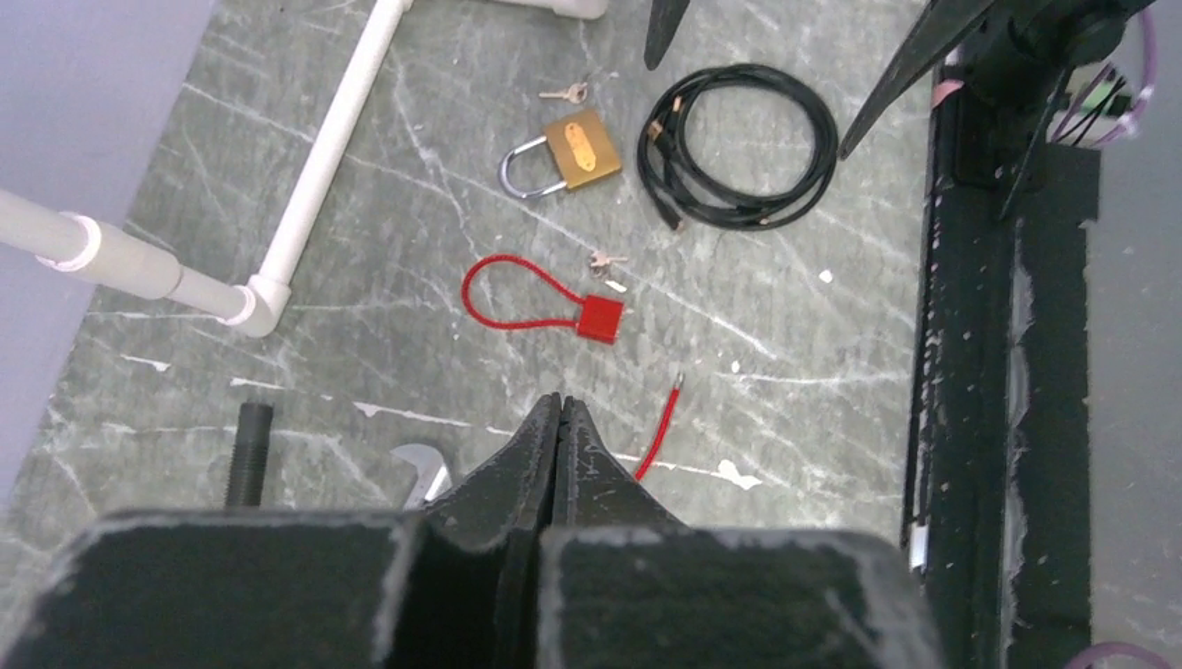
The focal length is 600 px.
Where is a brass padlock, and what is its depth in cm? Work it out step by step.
Pixel: (576, 138)
Opposite edges: (499, 180), (608, 138)
Size in pixels = √((608 − 499)² + (180 − 138)²) = 117 px
Real size ≈ 10.1 cm
Distance from the camera = focal length × real size / size in pixels = 600 × 10.1 / 117 = 51.8 cm
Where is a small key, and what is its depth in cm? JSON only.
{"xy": [576, 94], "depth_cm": 55.0}
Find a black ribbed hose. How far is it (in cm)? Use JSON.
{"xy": [252, 438], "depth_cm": 47.3}
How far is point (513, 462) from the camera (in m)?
0.100
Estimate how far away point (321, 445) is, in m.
0.486
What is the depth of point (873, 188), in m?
0.503
